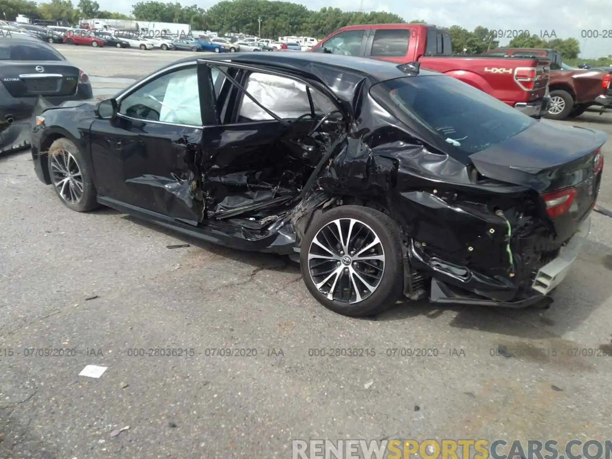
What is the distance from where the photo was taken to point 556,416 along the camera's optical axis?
276 cm

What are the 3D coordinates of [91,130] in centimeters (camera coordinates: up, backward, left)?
(94, -488, 204)

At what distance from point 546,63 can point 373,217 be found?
879 cm

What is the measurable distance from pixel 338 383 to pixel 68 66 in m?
8.12

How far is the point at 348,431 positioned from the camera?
262 centimetres

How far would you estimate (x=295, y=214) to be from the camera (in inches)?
154

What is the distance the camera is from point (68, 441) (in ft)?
8.18

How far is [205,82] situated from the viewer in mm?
4252

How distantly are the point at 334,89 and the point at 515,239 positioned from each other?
1.62 meters

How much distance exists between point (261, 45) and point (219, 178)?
188 ft

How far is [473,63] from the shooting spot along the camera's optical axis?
33.0 feet

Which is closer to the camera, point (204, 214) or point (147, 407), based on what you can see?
point (147, 407)

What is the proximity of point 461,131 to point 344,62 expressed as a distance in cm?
109

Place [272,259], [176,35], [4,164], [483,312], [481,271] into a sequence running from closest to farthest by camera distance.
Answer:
[481,271] → [483,312] → [272,259] → [4,164] → [176,35]

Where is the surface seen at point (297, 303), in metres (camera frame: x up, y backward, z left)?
(-0.55, -3.83, 0.07)

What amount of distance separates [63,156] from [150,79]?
4.62 ft

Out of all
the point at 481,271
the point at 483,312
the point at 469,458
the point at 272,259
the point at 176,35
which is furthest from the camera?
the point at 176,35

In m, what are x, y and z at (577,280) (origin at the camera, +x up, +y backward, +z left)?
(-0.42, -4.27, -2.24)

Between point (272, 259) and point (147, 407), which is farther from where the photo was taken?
point (272, 259)

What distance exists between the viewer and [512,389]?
297cm

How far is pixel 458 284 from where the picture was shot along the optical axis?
3.17m

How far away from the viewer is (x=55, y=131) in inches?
208

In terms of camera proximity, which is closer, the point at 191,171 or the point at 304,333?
the point at 304,333
